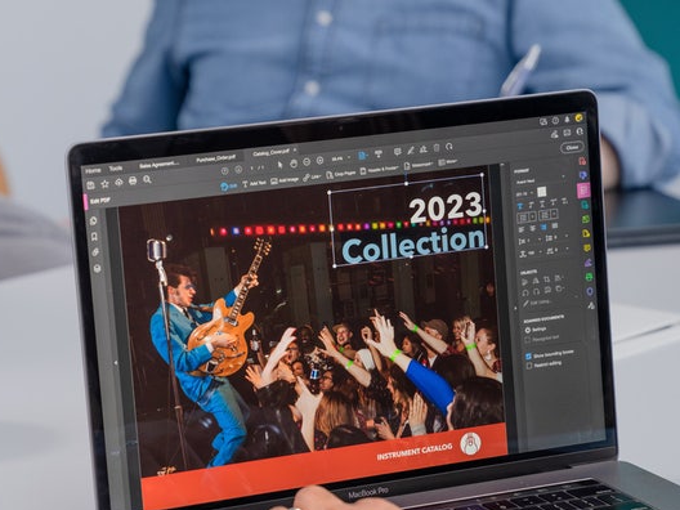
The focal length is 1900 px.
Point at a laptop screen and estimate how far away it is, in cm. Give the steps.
Location: (340, 285)
Opposite edges: (85, 347), (599, 254)
Apparent span = √((599 − 85)² + (347 − 254)²) = 522 px
Physical span ≈ 32.6 cm
Distance = focal length × physical span / apparent span = 1900 × 32.6 / 522 = 118.7 cm
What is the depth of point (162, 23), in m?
2.657
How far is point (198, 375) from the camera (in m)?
1.161
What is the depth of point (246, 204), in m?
1.176
